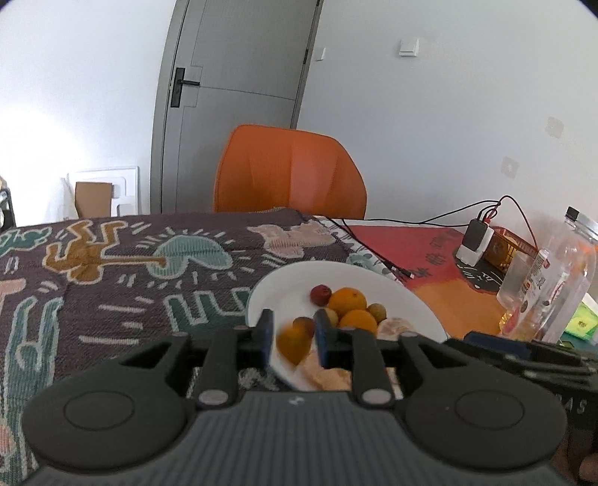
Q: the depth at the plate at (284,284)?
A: That's 0.296 metres.
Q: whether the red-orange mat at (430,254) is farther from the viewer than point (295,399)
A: Yes
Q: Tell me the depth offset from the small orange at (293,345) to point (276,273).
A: Around 0.060 metres, I think.
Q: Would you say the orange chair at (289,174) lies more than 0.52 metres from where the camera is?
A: Yes
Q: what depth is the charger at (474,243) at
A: Its depth is about 0.543 metres.
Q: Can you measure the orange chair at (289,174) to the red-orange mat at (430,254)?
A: That's roughly 0.465 metres.
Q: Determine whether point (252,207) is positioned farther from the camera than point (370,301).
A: Yes
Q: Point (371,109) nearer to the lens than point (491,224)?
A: No
